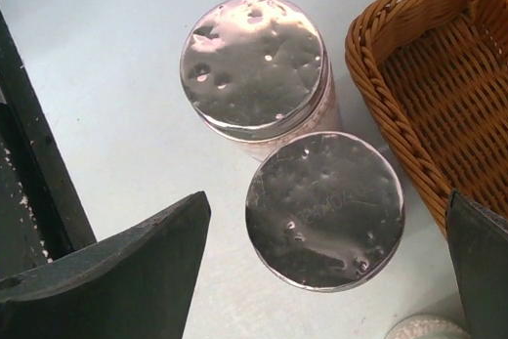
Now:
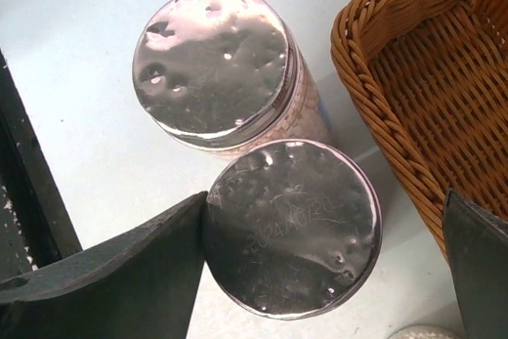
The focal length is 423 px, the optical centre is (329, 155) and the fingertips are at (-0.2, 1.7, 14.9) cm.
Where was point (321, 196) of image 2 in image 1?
[354, 181]
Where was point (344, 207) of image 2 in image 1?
[375, 192]
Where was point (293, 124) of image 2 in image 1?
[319, 122]
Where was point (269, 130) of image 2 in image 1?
[303, 124]
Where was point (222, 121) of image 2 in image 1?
[263, 115]
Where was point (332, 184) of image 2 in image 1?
[364, 171]
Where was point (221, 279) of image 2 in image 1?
[264, 256]
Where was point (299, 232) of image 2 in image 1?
[335, 213]
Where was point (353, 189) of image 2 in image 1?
[383, 175]
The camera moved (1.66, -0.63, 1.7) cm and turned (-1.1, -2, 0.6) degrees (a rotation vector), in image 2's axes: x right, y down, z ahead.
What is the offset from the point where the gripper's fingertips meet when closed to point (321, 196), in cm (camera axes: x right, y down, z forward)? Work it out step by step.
Match in image 1: (354, 181)
Lens distortion: small
Without the rotation = (354, 181) rotated by (1.1, 2, -0.6) degrees = (369, 173)
Shift in x = 369 - 321 = 48 px
Pixels from centre = 369 - 329 = 40 px
Depth = (focal length * move right - pixels from centre * move ahead) / shift = (423 * 1.66 - 40 * 1.7) / 48 = (702.18 - 68) / 48 = 634.18 / 48 = 13.2 cm
Right of the camera = (x - centre x) * depth / focal length = (321 - 329) * 13.2 / 423 = -0.2 cm
Down from the camera = (y - centre y) * depth / focal length = (196 - 155) * 13.2 / 423 = 1.3 cm
Offset = (right, down, depth) - fingertips = (-0.2, 1.3, 13.2) - (-0.2, 1.7, 14.9) = (0.0, -0.4, -1.7) cm
Between the fingers? maybe
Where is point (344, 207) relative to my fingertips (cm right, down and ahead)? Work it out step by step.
Match in image 1: (375, 192)
Lens distortion: small
Without the rotation = (375, 192) rotated by (1.1, 2, -0.6) degrees = (390, 183)
Shift in x = 390 - 344 = 46 px
Pixels from centre = 390 - 329 = 61 px
Depth = (focal length * move right - pixels from centre * move ahead) / shift = (423 * 1.66 - 61 * 1.7) / 46 = (702.18 - 103.7) / 46 = 598.48 / 46 = 13.0 cm
Right of the camera = (x - centre x) * depth / focal length = (344 - 329) * 13.0 / 423 = 0.5 cm
Down from the camera = (y - centre y) * depth / focal length = (207 - 155) * 13.0 / 423 = 1.6 cm
Offset = (right, down, depth) - fingertips = (0.5, 1.6, 13.0) - (-0.2, 1.7, 14.9) = (0.7, -0.1, -1.9) cm
Between the fingers? maybe
